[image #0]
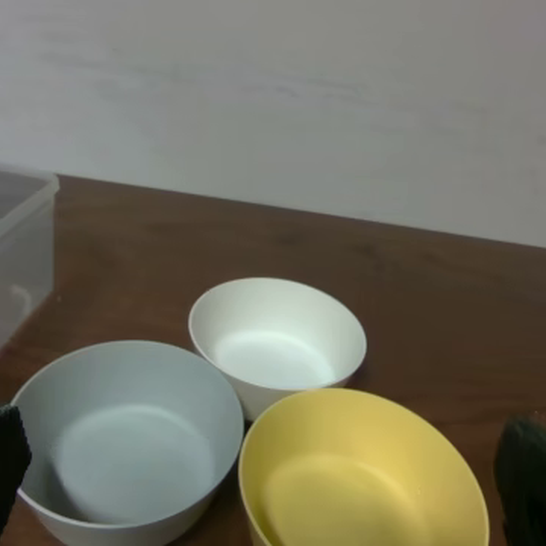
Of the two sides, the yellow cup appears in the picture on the right.
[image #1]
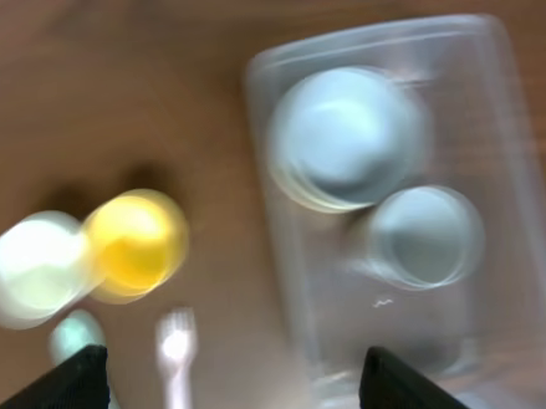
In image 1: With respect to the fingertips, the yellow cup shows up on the left side of the frame.
